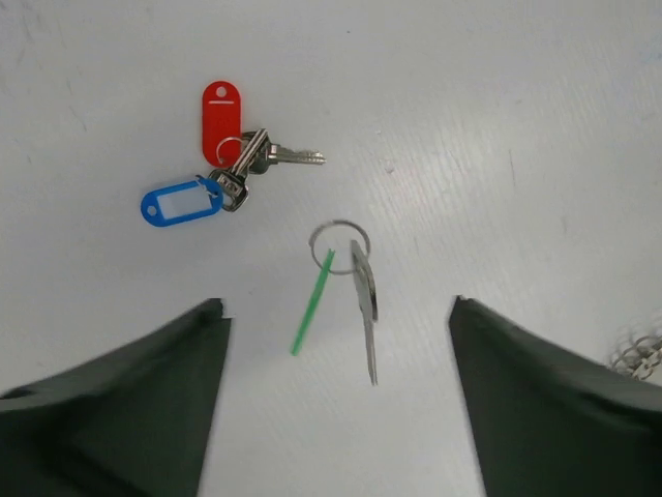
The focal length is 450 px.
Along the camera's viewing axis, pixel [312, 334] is 28.8 centimeters out.
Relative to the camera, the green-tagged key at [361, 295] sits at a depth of 28.7 centimeters.
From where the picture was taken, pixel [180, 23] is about 25.7 centimeters away.
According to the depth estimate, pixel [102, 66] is 25.8 centimeters from the camera.
